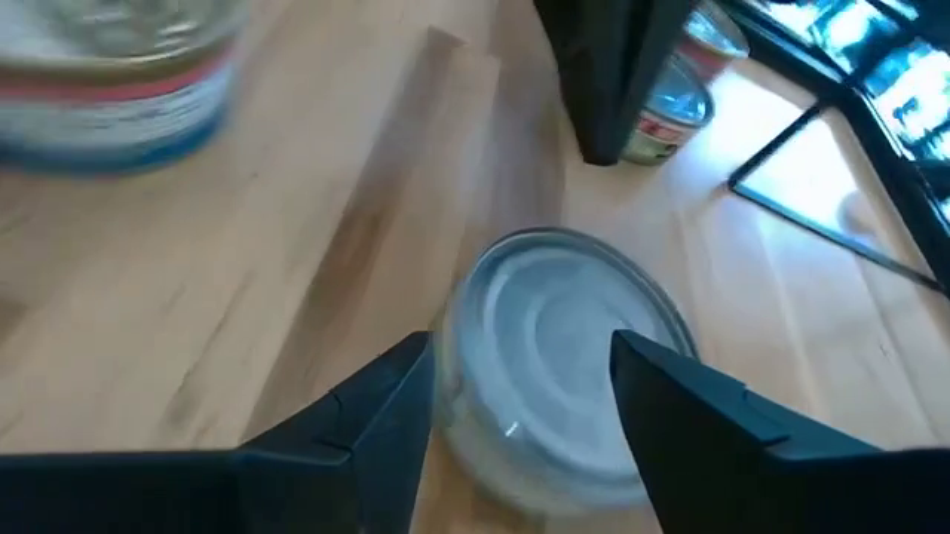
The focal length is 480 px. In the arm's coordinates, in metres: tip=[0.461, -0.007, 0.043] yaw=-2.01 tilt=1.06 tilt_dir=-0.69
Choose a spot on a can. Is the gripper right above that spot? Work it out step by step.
Can: at (557, 349)
Going straight down, the gripper lands at: (493, 383)
Offset right in the picture ≈ 0.020 m
Offset up in the picture ≈ 0.014 m
Picture right, in the arm's axes = (cos(yaw), sin(yaw)) = (cos(-2.01), sin(-2.01)) = (-0.425, -0.905)
Picture up, in the arm's axes = (-sin(yaw), cos(yaw)) = (0.905, -0.425)
Move = offset right * picture right + offset up * picture up = 0.020 * (-0.425, -0.905) + 0.014 * (0.905, -0.425) = (0.004, -0.024) m
New position = tip + move = (0.461, -0.007) + (0.004, -0.024) = (0.465, -0.031) m
Length of the move = sqrt(0.004^2 + (-0.024)^2) = 0.024 m
Lined up (within 0.02 m)? 0.024 >= 0.02, so no
